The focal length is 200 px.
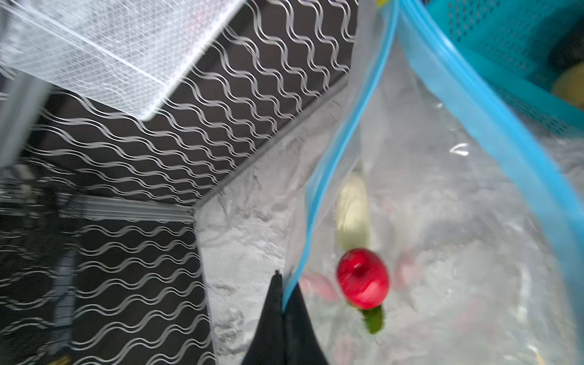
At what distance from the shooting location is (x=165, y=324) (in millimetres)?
490

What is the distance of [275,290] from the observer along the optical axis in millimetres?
81

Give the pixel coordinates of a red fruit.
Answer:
(362, 277)

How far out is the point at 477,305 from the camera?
0.897 feet

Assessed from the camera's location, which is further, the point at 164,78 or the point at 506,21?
the point at 506,21

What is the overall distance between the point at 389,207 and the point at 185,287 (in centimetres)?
56.7

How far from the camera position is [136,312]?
1.510ft

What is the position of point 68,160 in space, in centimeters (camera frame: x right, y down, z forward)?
(-42.9, -1.8, 40.1)

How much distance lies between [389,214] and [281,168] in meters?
0.252

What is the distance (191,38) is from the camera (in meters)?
0.195

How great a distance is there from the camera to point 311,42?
39.9cm

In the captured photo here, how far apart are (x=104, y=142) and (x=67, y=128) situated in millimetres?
54

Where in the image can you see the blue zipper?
(341, 142)

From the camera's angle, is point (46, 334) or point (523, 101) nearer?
point (523, 101)

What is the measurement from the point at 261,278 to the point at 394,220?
305 mm

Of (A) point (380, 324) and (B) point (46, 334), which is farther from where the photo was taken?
(B) point (46, 334)

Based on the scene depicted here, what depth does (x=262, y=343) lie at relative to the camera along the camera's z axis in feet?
0.199

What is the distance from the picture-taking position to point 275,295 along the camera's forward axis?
3.08 inches

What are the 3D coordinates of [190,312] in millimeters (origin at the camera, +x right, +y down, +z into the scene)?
(-257, 356, 548)
